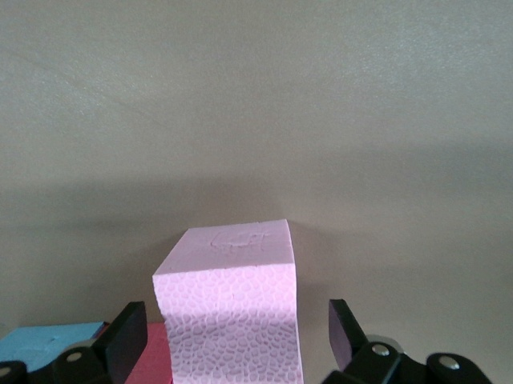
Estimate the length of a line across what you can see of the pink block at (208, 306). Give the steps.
Physical size ≈ 5.6 cm
Endpoints: (161, 310), (295, 301)
Size in pixels = √((295 - 161)² + (310 - 301)²) = 134 px
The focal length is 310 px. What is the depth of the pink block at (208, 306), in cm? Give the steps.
Depth = focal length · physical size / size in pixels = 310 · 5.6 / 134 = 13.0 cm
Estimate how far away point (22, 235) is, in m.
0.194
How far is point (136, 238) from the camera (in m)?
0.191
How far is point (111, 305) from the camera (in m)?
0.202
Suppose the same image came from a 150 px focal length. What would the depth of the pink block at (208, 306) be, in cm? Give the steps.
Depth = focal length · physical size / size in pixels = 150 · 5.6 / 134 = 6.3 cm
